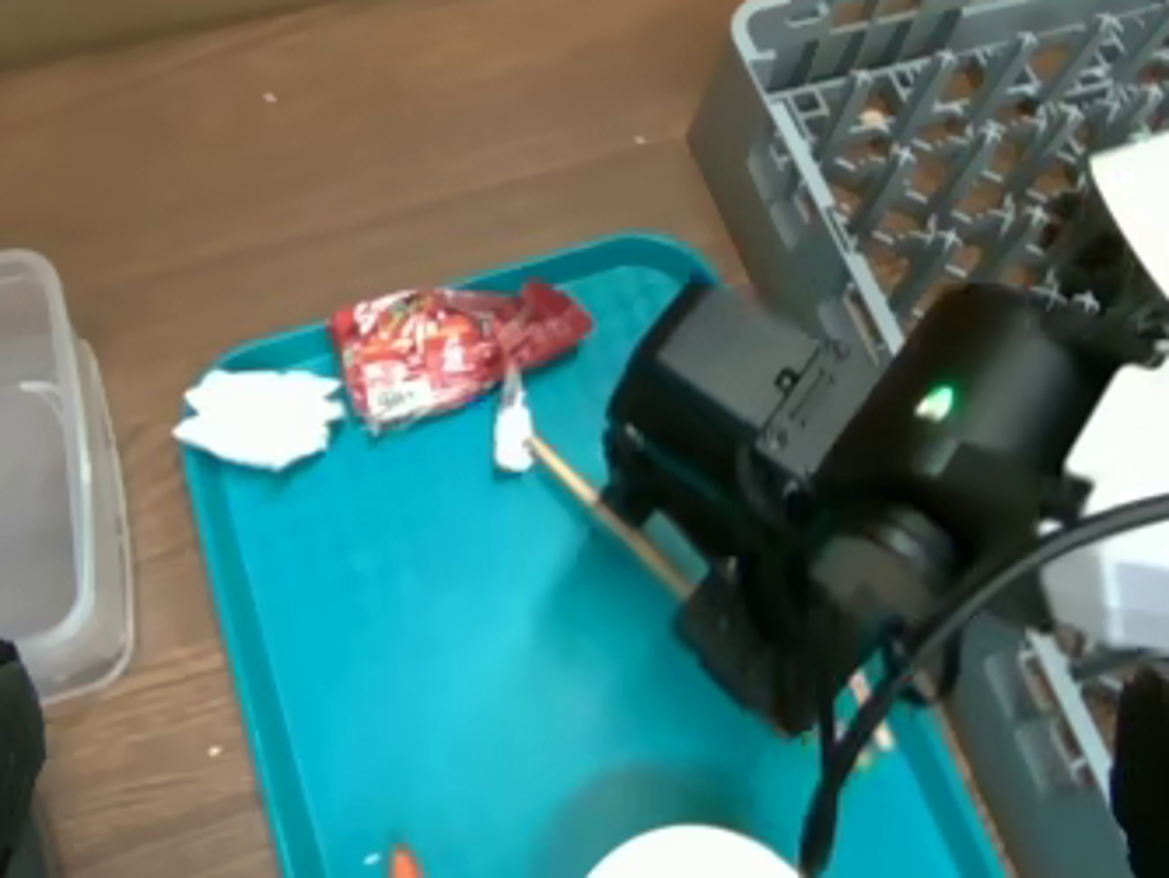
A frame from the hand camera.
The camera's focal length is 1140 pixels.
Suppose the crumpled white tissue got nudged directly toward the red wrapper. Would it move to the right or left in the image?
right
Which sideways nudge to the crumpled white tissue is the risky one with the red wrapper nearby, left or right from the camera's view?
right
